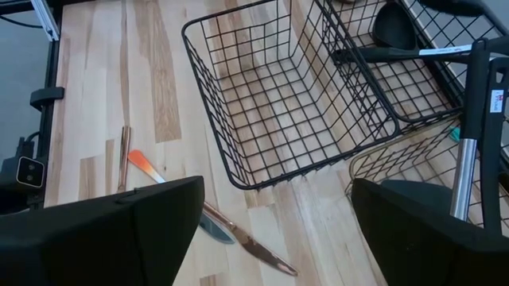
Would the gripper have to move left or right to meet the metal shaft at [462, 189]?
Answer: right
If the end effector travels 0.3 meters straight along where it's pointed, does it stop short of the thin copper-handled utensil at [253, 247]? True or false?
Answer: false
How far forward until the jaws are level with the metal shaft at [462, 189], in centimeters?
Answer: approx. 18.5 centimeters
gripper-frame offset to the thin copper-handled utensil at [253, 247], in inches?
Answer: left by 0.5 inches, down by 8.7 inches, forward by 8.2 inches
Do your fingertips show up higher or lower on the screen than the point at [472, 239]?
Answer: higher
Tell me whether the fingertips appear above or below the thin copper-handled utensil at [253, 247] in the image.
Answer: above
